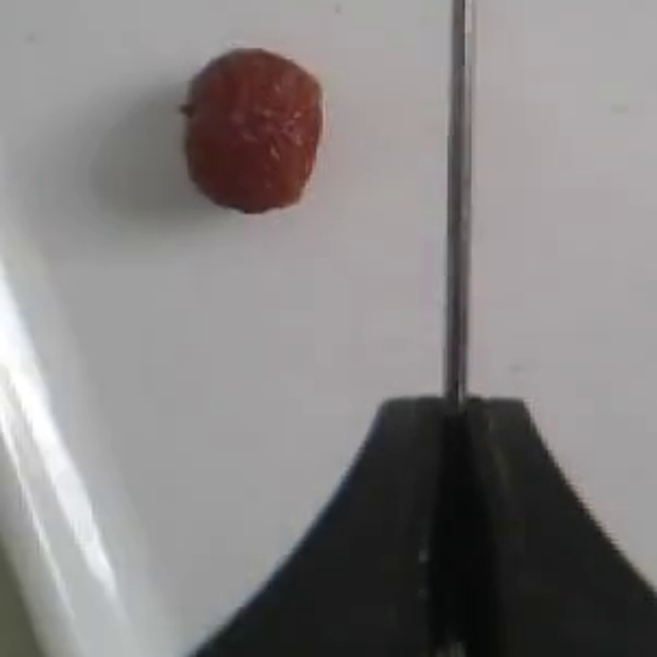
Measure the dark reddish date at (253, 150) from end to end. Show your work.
Actual size ≈ 2.6 cm
Opposite edges: (253, 51), (253, 212)
Apparent size = 212 - 51 = 161 px
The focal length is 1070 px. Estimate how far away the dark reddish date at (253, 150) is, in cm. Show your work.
Distance = focal length * actual size / apparent size = 1070 * 2.6 / 161 = 17.3 cm
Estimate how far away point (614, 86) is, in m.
0.186
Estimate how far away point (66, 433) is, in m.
0.190
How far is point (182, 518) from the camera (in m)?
0.194
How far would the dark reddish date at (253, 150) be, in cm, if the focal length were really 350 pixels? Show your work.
Distance = focal length * actual size / apparent size = 350 * 2.6 / 161 = 5.7 cm
